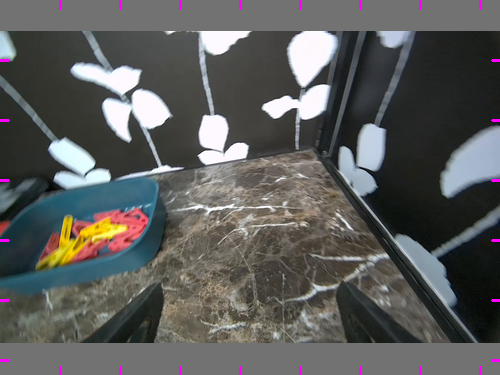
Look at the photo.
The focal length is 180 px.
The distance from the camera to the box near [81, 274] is 10.4 inches.
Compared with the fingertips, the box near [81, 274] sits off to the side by 9.9 inches to the left.
